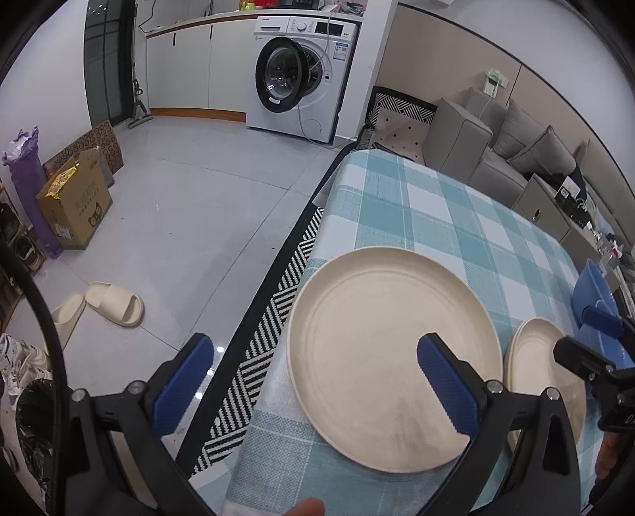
**Need to know if the spot at pixel x=289, y=437 is further from the camera than the spot at pixel x=464, y=324. (Y/N)**
N

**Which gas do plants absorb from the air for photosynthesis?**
Carbon dioxide.

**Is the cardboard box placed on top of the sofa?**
No, the cardboard box is on the floor.

**Given the spot at pixel x=320, y=458 and the striped rug at x=273, y=316, return the one closer to the camera.**
the spot at pixel x=320, y=458

**how far away is the spot at pixel x=326, y=322 from the camera in this shot
Measure in centimetres. Round it.**
19 cm

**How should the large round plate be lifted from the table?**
Grip its rim firmly and keep it level.

**Find the real distance, not the image one, between the striped rug at x=273, y=316 and the spot at pixel x=326, y=322. Measure in centimetres. Round it.**
50 cm

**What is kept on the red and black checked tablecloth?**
The tablecloth is blue and white; plates are on it.

